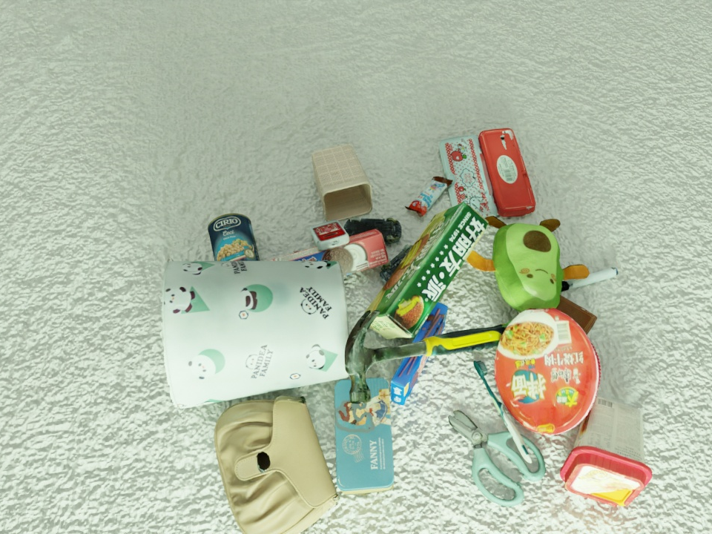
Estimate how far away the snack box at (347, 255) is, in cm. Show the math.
Edges: (273, 260), (377, 230)
Physical size ~ 18.5 cm
Size in the image = sqrt((377 - 273)**2 + (260 - 230)**2) = 108 px
Focal length ~ 680 px
Depth = focal length * physical size / size in the image = 680 * 18.5 / 108 = 116.5 cm
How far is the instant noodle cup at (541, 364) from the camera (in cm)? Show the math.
Edges: (548, 308), (549, 435)
Physical size ~ 19.7 cm
Size in the image = sqrt((549 - 548)**2 + (435 - 308)**2) = 127 px
Depth = focal length * physical size / size in the image = 680 * 19.7 / 127 = 105.5 cm
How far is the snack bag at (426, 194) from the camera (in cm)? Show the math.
Edges: (446, 178), (414, 212)
Physical size ~ 8.8 cm
Size in the image = sqrt((446 - 414)**2 + (212 - 178)**2) = 47 px
Depth = focal length * physical size / size in the image = 680 * 8.8 / 47 = 127.3 cm
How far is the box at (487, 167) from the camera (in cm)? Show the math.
Edges: (484, 130), (504, 217)
Physical size ~ 17.1 cm
Size in the image = sqrt((504 - 484)**2 + (217 - 130)**2) = 89 px
Depth = focal length * physical size / size in the image = 680 * 17.1 / 89 = 130.7 cm
